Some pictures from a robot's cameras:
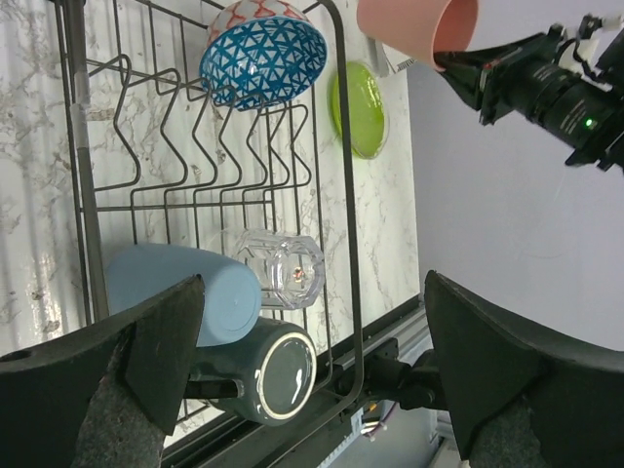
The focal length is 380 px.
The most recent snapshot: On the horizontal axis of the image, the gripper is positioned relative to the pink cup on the left.
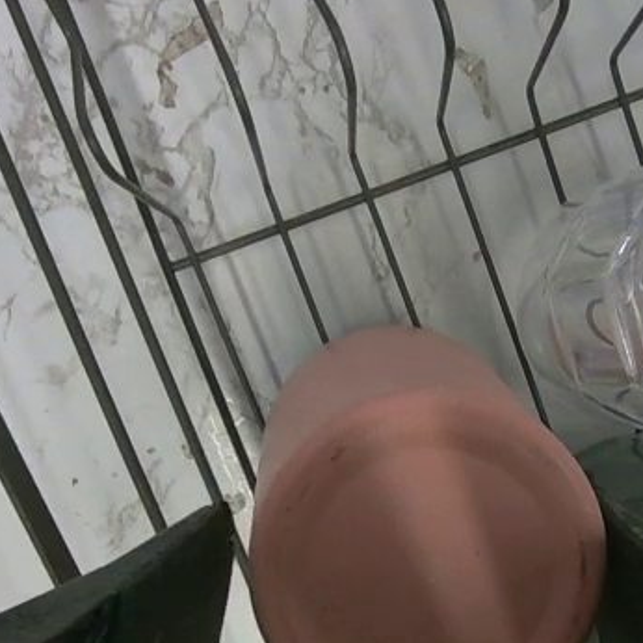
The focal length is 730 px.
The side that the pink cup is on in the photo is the right.
